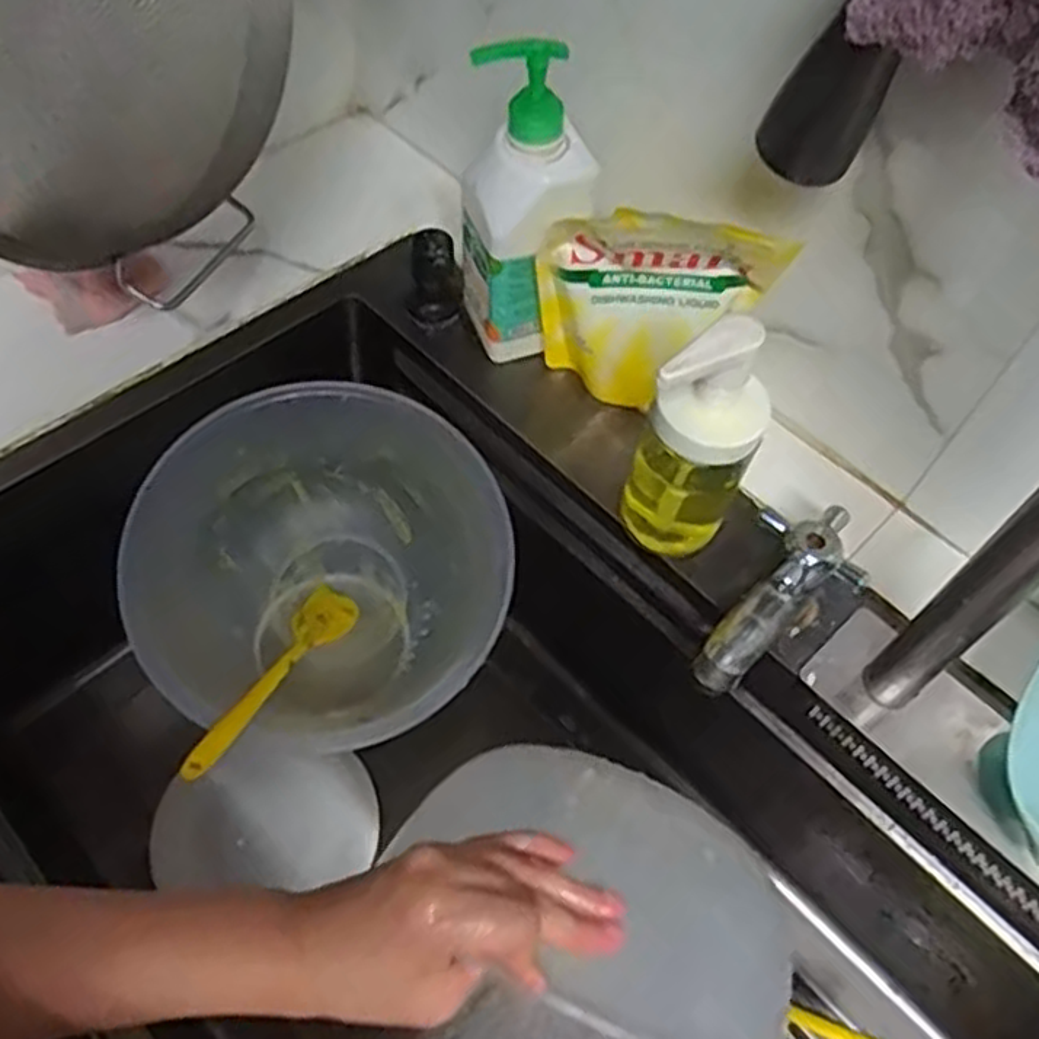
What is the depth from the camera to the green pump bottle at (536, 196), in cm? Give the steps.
Edges: (530, 37), (530, 356)
True size across the view ≈ 19.1 cm
Size in pixels = 356 − 37 = 319 px
Focal length ≈ 900 px
Depth = focal length × true size ÷ size in pixels = 900 × 19.1 ÷ 319 = 53.9 cm
